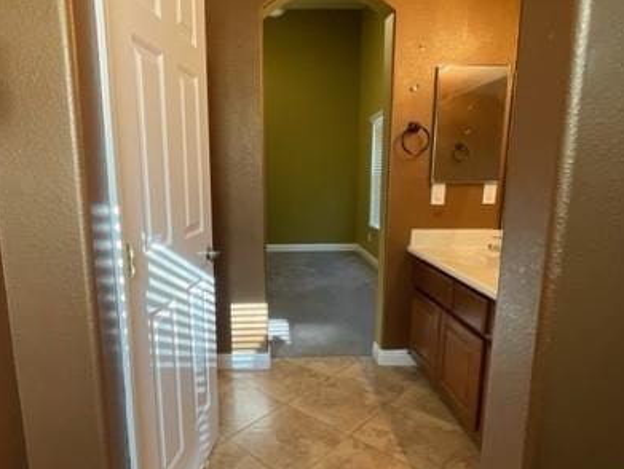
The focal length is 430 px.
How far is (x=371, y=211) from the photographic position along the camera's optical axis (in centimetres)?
595

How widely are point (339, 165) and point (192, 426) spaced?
210 inches

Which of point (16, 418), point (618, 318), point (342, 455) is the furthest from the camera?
point (342, 455)

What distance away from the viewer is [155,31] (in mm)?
1370

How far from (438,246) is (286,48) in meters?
4.57

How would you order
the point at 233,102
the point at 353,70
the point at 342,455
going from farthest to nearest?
the point at 353,70 > the point at 233,102 > the point at 342,455

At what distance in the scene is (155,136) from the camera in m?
1.38

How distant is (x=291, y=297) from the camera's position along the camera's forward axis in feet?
14.6

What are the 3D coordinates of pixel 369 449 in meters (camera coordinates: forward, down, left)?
(2.04, 1.04, -0.27)

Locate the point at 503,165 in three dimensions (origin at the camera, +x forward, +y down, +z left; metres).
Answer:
(2.75, -0.42, -1.15)

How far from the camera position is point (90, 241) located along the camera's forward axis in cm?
94

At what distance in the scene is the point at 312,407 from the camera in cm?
238

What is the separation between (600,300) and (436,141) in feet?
6.76

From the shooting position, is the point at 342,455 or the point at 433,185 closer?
the point at 342,455

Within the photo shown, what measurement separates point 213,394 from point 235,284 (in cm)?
91

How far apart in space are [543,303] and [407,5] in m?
2.32

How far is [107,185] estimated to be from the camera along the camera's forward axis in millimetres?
1073

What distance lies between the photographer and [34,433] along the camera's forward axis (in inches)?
38.3

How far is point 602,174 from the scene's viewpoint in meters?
0.74

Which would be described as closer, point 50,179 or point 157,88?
point 50,179

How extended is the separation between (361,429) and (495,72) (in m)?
2.19

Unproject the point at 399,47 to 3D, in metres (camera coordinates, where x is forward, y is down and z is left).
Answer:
(2.61, -1.09, -0.50)

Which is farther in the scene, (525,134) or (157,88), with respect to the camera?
(157,88)
